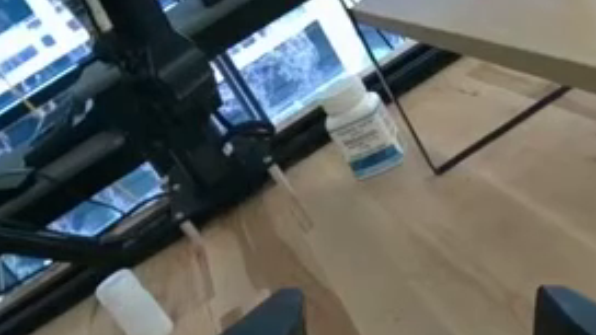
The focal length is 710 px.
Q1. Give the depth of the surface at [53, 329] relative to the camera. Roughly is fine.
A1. roughly 69 cm

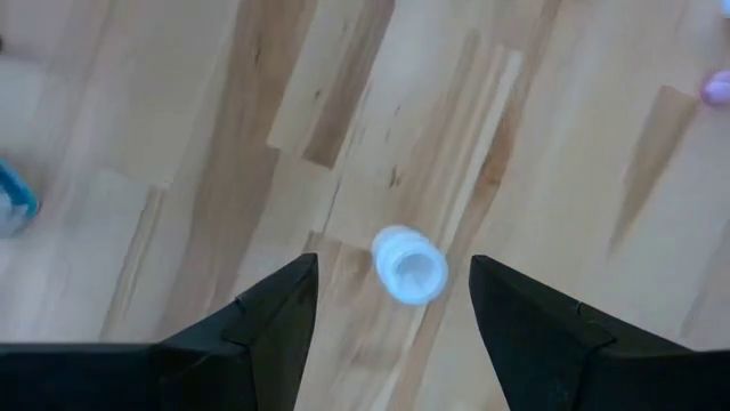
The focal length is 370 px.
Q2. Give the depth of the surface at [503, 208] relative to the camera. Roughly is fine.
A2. roughly 24 cm

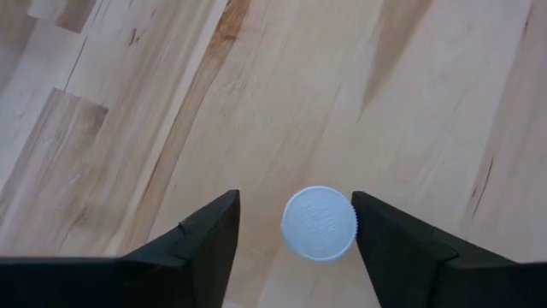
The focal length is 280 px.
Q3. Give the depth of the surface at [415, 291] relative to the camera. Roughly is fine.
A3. roughly 7 cm

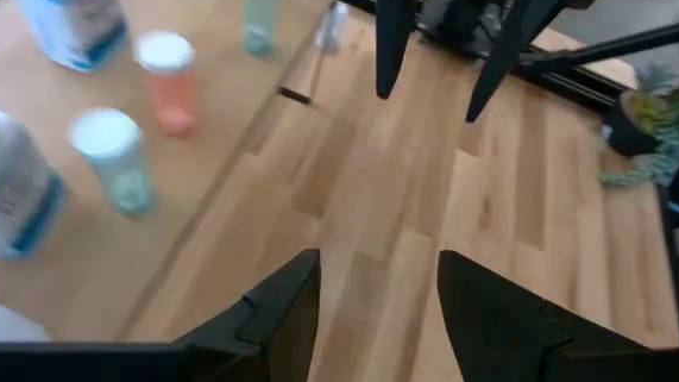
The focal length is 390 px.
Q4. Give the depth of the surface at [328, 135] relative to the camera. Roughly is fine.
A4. roughly 47 cm

